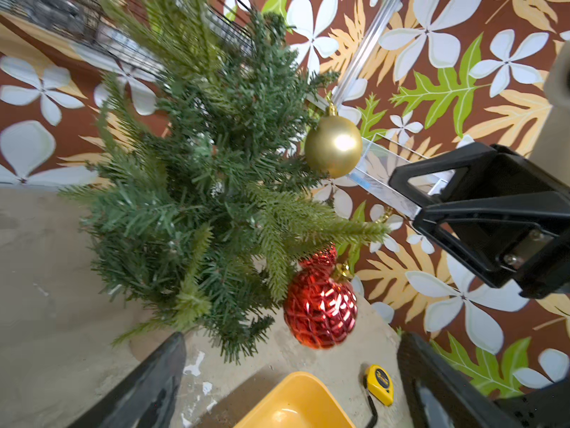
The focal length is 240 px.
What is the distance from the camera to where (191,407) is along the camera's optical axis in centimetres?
30.9

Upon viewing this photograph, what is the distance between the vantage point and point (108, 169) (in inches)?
8.81

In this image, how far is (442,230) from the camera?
0.495ft

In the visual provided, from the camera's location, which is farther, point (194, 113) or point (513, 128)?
point (513, 128)

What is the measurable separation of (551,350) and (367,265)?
44.4 centimetres

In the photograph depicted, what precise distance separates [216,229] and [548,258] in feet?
0.752

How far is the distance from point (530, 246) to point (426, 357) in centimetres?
12.6

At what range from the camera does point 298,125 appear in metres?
0.218

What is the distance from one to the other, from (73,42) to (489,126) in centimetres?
88.0

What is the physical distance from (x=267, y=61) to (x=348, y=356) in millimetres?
537

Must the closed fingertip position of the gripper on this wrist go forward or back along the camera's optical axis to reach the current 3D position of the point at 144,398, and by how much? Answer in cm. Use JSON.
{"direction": "back", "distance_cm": 2.5}

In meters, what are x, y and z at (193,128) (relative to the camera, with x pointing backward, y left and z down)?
(-0.197, 0.074, -0.065)

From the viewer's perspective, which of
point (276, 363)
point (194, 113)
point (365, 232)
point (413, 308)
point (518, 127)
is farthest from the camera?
point (413, 308)

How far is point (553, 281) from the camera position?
0.146 m

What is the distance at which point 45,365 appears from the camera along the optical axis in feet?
0.896

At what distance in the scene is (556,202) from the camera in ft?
0.429

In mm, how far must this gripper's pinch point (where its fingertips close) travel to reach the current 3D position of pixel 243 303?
129

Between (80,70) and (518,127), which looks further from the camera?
(518,127)

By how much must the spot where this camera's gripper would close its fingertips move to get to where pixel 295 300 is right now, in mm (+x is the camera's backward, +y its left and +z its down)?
(-88, -4, 12)

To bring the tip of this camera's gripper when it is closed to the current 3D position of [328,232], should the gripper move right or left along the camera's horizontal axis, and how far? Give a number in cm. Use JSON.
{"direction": "right", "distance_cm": 2.9}

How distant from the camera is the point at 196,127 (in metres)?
0.198

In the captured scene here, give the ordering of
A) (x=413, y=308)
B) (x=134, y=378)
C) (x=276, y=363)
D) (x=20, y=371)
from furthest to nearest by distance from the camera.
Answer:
(x=413, y=308) > (x=276, y=363) > (x=20, y=371) > (x=134, y=378)

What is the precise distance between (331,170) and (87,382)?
0.347 m

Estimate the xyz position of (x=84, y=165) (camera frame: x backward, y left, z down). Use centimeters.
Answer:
(-50.6, 40.9, -9.4)

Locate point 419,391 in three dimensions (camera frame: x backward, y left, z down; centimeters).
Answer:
(-8.2, -4.7, 5.8)

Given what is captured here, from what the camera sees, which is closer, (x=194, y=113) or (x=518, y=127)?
(x=194, y=113)

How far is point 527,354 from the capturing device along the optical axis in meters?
0.544
